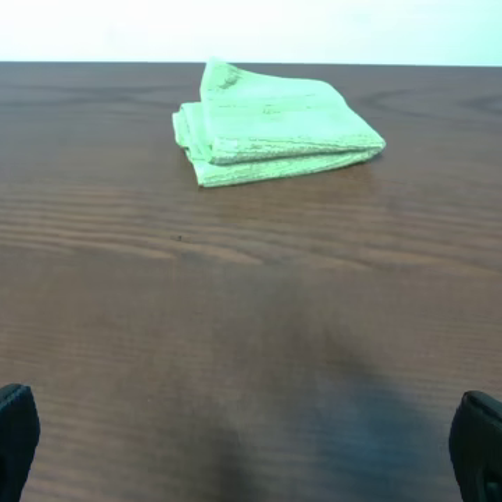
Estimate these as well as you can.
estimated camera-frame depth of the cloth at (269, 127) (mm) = 376
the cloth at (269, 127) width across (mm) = 153
